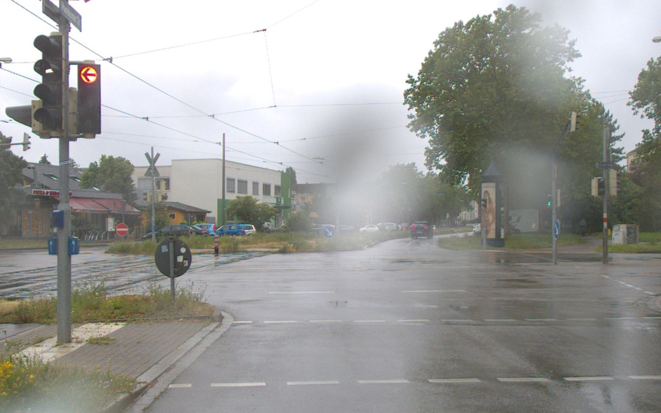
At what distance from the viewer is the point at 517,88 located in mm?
50744

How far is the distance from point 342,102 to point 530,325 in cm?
2620

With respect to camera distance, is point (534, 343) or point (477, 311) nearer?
point (534, 343)

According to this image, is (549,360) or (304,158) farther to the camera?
(304,158)

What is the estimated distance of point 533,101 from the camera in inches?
1889

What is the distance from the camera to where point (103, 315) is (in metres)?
10.8

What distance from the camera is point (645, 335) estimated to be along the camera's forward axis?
9931 millimetres

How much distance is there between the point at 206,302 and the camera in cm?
1211

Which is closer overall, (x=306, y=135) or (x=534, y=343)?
(x=534, y=343)

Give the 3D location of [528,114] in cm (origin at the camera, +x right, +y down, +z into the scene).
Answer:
(1359, -602, 4978)

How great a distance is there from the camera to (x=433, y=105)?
5404 centimetres

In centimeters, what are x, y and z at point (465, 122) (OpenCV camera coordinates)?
(927, -544, 4956)

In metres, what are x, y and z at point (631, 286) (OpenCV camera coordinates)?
(7.14, 1.81, 17.17)

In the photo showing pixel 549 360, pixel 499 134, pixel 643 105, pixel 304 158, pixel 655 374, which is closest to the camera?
pixel 655 374

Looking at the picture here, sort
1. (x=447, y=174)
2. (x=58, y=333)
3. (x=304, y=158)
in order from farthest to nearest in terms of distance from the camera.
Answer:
1. (x=447, y=174)
2. (x=304, y=158)
3. (x=58, y=333)

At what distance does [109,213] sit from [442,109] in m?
33.7

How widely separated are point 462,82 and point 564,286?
37.2 meters

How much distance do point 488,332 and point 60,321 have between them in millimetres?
6093

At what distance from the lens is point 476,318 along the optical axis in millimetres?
11546

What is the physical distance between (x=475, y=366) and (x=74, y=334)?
4.87m

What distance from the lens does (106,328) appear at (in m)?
9.95

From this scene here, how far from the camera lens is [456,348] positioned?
8.72 meters

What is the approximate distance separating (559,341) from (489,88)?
4188 cm
